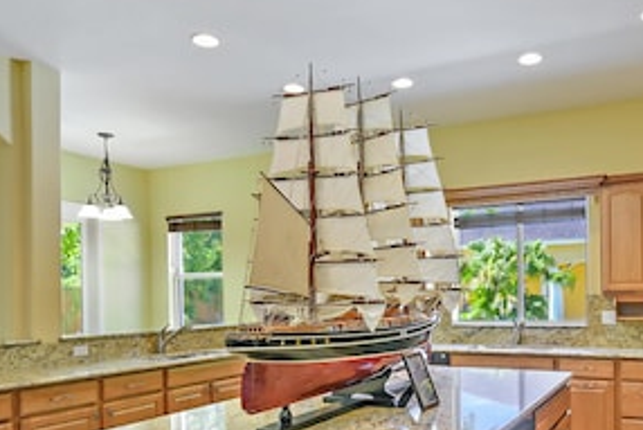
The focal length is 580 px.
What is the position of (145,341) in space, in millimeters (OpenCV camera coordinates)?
(-1432, 1077, 4928)

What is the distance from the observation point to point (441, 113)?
525cm

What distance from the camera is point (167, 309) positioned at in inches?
290

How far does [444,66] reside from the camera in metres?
4.18

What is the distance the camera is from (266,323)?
89.9 inches

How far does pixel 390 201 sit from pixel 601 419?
2.69 metres

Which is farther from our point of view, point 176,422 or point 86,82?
point 86,82

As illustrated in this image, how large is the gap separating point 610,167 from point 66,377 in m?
4.36

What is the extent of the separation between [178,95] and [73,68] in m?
0.77

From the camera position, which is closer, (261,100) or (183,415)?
(183,415)

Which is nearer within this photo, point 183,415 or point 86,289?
point 183,415

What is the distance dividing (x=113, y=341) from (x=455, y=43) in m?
3.32

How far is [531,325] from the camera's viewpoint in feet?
16.6

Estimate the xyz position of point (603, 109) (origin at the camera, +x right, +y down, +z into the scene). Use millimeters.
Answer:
(2408, -873, 4859)

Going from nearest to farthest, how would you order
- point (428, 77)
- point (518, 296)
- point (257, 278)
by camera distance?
1. point (257, 278)
2. point (428, 77)
3. point (518, 296)

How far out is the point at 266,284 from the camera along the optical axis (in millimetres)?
2100

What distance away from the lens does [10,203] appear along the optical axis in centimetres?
426

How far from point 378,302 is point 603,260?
3.11m

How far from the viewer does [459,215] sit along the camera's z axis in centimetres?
554

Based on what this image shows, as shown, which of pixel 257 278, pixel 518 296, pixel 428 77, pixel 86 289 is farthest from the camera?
pixel 86 289

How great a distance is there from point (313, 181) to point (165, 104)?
304 cm

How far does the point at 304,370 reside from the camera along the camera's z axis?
1.86m

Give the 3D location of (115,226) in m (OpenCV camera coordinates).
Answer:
(-2.42, 0.20, 7.42)
